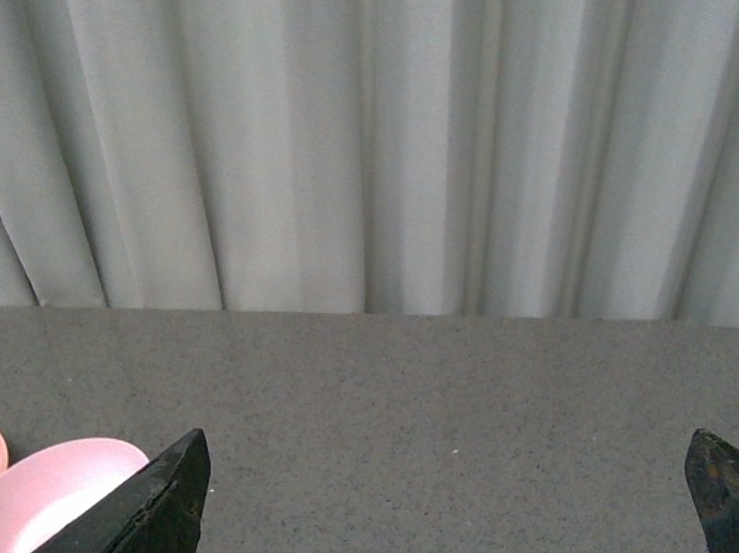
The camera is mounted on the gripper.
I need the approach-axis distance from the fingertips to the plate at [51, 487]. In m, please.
Approximately 0.238 m.
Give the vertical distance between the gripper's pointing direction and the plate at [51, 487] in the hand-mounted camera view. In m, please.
Move 0.267 m down.
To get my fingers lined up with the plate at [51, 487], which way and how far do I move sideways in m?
My estimate is 0.266 m to the left.
